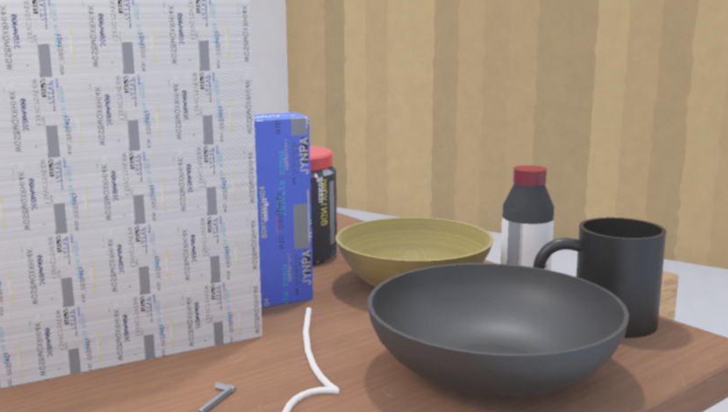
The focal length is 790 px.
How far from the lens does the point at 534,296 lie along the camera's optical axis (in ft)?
2.09

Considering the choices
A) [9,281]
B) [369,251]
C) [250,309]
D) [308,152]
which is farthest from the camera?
[369,251]

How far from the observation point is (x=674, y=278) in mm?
1978

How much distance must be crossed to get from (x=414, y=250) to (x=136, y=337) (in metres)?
0.32

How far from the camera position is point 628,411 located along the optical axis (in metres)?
0.52

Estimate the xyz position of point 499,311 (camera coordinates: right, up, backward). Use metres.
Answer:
(0.109, -0.085, -0.639)

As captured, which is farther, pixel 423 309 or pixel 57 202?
pixel 423 309

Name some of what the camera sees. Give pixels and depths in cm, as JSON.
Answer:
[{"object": "hex key", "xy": [219, 398], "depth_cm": 52.8}, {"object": "mug", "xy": [620, 265], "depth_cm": 61.9}, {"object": "bottle", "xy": [526, 217], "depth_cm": 70.9}, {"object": "bowl", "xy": [497, 325], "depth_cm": 63.1}]

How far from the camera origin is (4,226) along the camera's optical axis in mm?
528

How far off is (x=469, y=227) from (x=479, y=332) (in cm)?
17.7

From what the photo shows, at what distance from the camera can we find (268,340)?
2.069 feet

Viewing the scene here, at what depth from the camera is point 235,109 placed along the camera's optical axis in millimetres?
586

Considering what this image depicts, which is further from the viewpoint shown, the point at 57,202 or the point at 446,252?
the point at 446,252

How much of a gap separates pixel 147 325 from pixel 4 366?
0.10 metres

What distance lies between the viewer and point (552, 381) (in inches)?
19.37

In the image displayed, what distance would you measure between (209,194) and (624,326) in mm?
308

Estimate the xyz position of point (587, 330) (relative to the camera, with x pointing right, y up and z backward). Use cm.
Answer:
(16.6, -9.2, -58.9)

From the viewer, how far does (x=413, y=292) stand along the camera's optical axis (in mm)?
631
